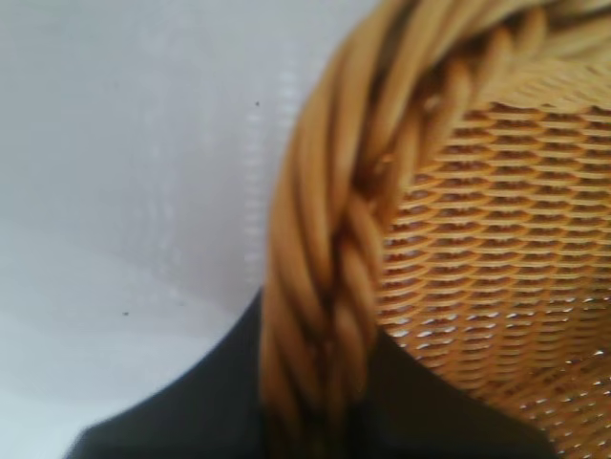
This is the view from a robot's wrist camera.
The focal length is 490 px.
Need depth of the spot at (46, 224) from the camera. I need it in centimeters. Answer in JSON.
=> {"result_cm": 17.0}
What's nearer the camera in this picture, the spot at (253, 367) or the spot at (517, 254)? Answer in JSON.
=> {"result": "spot at (253, 367)"}
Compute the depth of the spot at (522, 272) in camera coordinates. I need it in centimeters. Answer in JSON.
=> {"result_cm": 16.6}
